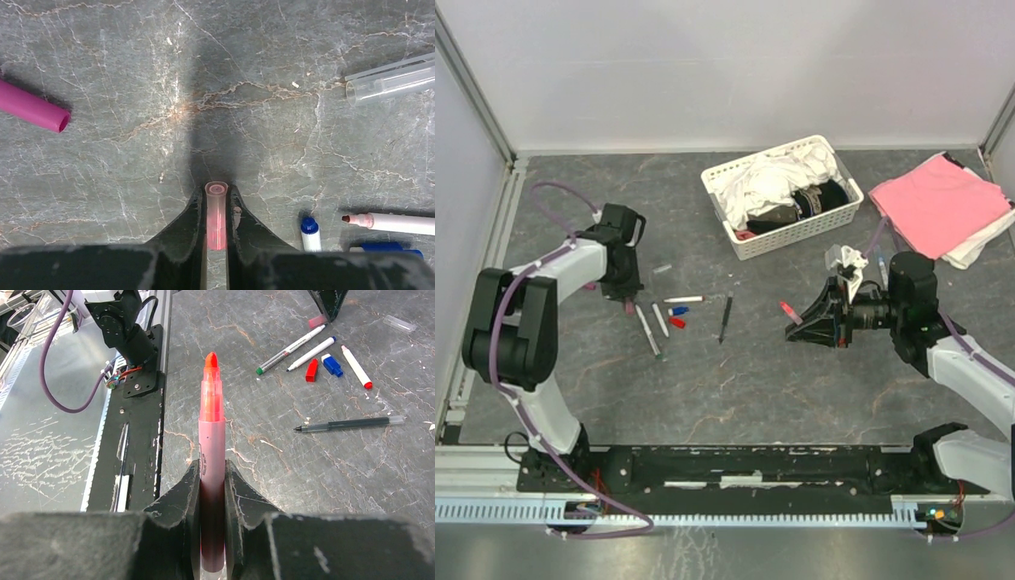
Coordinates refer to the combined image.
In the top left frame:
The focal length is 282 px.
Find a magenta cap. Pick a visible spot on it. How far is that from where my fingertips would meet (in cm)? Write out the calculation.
Where the fingertips would meet: at (217, 191), depth ≈ 14.9 cm
Magenta cap: at (12, 98), depth ≈ 11.9 cm
Forward = object depth - fingertip depth = 11.9 - 14.9 = -3.0 cm
Right of the fingertips ≈ -8.7 cm
Down from the fingertips ≈ -4.3 cm
Total distance = √(forward² + right² + down²) = √((-3.0)² + (-8.7)² + (-4.3)²) = 10.2 cm
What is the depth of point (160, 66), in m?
0.120
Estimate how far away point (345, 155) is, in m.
0.140
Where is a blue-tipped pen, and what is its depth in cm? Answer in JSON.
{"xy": [311, 233], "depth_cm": 15.3}
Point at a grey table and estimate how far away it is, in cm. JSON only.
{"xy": [136, 161], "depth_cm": 14.3}
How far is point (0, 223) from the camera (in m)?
0.164
